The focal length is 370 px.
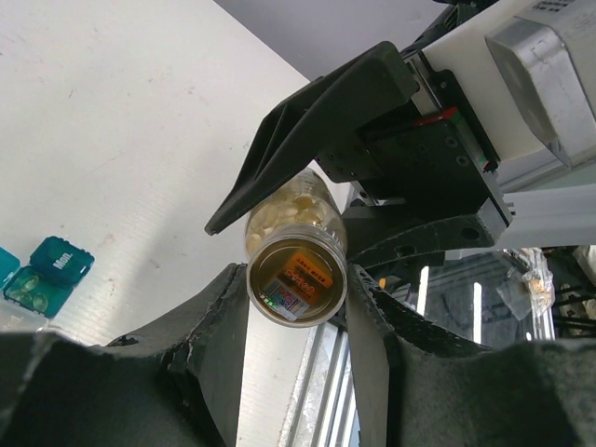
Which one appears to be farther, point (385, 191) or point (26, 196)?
point (26, 196)

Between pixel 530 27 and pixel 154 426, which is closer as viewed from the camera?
pixel 154 426

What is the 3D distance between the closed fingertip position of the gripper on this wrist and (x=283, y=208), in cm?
3.5

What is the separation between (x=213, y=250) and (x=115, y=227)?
0.098m

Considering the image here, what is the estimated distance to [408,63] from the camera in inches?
5.54

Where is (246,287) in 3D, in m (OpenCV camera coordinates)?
(-0.016, 0.018, 0.112)

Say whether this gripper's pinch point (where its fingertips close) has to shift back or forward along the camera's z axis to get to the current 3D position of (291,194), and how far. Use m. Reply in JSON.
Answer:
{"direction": "forward", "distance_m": 0.028}

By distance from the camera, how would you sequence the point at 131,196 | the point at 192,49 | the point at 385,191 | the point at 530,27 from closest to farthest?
1. the point at 530,27
2. the point at 385,191
3. the point at 131,196
4. the point at 192,49

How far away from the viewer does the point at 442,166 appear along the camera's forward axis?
0.161m

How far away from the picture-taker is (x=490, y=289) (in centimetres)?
71.5

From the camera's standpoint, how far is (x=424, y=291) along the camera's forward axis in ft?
1.905

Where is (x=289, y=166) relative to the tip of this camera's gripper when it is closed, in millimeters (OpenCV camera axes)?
(-4, -46, 17)

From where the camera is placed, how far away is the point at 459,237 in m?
0.166

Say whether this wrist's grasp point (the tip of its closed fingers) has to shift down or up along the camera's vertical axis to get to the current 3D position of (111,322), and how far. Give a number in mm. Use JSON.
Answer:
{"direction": "down", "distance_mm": 64}

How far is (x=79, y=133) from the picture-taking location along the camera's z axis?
35.6cm

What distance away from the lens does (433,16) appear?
1.723 feet

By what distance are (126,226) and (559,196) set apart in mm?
428

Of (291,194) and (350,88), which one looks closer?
(350,88)

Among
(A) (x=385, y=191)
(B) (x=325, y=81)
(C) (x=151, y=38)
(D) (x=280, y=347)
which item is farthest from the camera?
(C) (x=151, y=38)

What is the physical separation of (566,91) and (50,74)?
43.1cm

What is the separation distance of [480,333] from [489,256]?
0.191 m

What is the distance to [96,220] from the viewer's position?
0.337m

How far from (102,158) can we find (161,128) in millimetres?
77

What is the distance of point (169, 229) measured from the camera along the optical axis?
37.3cm

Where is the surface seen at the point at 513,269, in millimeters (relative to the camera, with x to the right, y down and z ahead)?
(468, 92, 787)

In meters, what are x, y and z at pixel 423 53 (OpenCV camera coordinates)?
(0.049, -0.068, 0.142)

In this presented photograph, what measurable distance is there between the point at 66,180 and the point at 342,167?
10.58 inches
